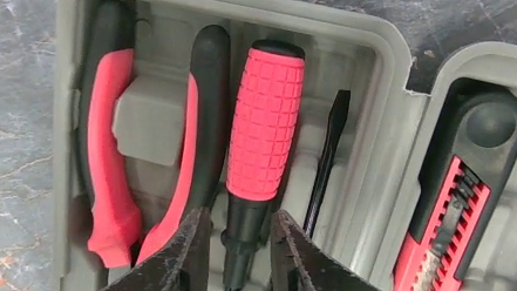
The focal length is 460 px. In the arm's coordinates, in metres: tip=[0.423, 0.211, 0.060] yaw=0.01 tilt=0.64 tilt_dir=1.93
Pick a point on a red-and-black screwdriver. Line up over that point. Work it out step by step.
Red-and-black screwdriver: pixel (265, 110)
Spot straight below the gripper: (252, 199)
Error right in the image ≈ 0.005 m
Error up in the image ≈ 0.033 m
Image right, in the arm's axes = (cos(yaw), sin(yaw)) = (cos(0.01), sin(0.01)) = (1.000, 0.010)
Image up, in the arm's axes = (-sin(yaw), cos(yaw)) = (-0.010, 1.000)
Move = error right · image right + error up · image up = 0.005 · (1.000, 0.010) + 0.033 · (-0.010, 1.000) = (0.005, 0.033) m
New position = tip + move = (0.423, 0.211) + (0.005, 0.033) = (0.428, 0.244) m
Length of the move = √(0.005² + 0.033²) = 0.033 m
Lined up before the move (within 0.02 m)? 0.033 ≥ 0.02, so no
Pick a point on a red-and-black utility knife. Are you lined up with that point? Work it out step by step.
Red-and-black utility knife: pixel (458, 204)
Spot straight below the gripper: (252, 199)
Error right in the image ≈ 0.072 m
Error up in the image ≈ 0.001 m
Image right, in the arm's axes = (cos(yaw), sin(yaw)) = (cos(0.01), sin(0.01)) = (1.000, 0.010)
Image up, in the arm's axes = (-sin(yaw), cos(yaw)) = (-0.010, 1.000)
Move = error right · image right + error up · image up = 0.072 · (1.000, 0.010) + 0.001 · (-0.010, 1.000) = (0.072, 0.002) m
New position = tip + move = (0.423, 0.211) + (0.072, 0.002) = (0.495, 0.213) m
Length of the move = √(0.072² + 0.002²) = 0.072 m
Lined up (within 0.02 m)? 0.072 ≥ 0.02, so no
